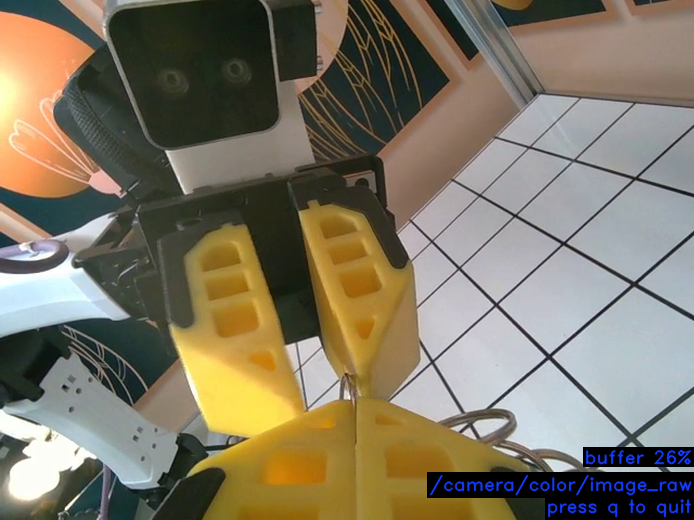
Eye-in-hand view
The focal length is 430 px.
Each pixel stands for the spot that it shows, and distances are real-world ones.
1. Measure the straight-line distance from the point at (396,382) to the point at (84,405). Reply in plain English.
A string stretched from the point at (396,382) to the point at (84,405) would measure 45.3 centimeters.
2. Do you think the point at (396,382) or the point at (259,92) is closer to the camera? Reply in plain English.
Looking at the point at (396,382) and the point at (259,92), what sits nearer the lens is the point at (396,382).
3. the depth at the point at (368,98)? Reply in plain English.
The image puts the point at (368,98) at a depth of 72.4 centimeters.
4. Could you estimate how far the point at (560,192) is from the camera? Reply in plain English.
Measured from the camera, the point at (560,192) is 53.1 centimeters away.
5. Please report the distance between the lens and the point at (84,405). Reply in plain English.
Measured from the camera, the point at (84,405) is 44.2 centimeters away.
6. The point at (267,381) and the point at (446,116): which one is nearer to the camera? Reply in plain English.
Depth-wise, of the point at (267,381) and the point at (446,116), the nearer is the point at (267,381).
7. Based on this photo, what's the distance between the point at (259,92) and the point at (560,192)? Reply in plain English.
The distance from the point at (259,92) to the point at (560,192) is 49.3 centimeters.
